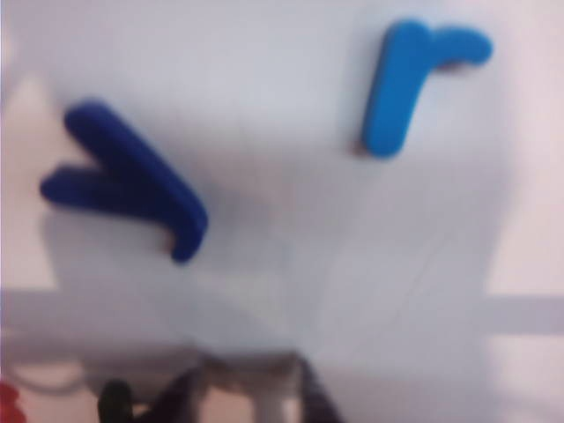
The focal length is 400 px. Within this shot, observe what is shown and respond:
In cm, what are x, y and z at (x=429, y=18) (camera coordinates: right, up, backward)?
(2.4, 3.2, -6.7)

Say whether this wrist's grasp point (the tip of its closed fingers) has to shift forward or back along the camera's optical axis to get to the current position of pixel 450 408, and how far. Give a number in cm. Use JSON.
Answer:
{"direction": "forward", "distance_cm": 1.9}

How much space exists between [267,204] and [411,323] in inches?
1.91

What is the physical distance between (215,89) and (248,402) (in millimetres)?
86

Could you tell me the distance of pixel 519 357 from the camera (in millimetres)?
105

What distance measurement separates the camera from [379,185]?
0.08 metres

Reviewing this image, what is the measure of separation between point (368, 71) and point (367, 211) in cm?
2.8

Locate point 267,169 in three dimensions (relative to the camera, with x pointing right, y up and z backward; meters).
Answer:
(-0.004, 0.008, -0.080)

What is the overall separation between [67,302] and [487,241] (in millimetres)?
98

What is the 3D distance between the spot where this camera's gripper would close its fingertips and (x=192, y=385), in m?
0.02

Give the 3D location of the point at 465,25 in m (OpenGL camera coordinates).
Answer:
(0.030, 0.031, -0.068)

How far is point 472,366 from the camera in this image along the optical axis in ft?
0.35

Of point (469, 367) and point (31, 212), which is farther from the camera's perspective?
point (469, 367)

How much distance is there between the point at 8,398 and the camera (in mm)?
109

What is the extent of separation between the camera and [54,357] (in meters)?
0.10

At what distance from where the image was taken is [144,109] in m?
0.07

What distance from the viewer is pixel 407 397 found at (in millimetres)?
112

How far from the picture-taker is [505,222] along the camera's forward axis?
0.09 metres

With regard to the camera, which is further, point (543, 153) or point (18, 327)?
point (18, 327)

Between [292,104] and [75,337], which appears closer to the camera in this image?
[292,104]

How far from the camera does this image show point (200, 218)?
82mm

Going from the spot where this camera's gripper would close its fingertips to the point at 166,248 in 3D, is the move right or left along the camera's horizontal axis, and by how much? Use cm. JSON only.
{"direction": "left", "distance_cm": 1.8}

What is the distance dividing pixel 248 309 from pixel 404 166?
0.05m

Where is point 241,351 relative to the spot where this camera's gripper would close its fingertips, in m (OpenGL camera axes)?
(-0.003, 0.001, -0.008)

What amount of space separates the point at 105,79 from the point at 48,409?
0.10m
